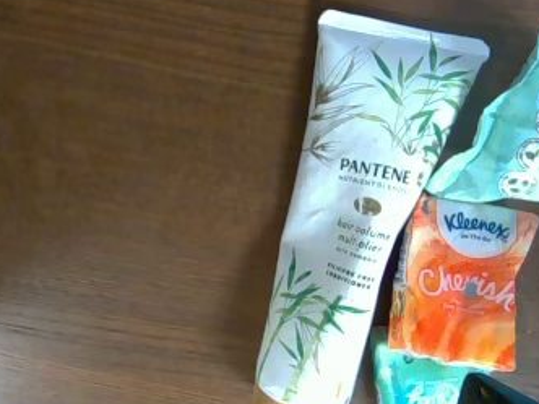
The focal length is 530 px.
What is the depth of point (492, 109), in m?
0.22
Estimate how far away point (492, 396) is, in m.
0.09
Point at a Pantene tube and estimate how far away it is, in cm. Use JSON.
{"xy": [395, 73], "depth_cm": 23.4}
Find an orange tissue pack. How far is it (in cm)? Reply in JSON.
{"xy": [466, 237], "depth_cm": 23.9}
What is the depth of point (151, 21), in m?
0.26
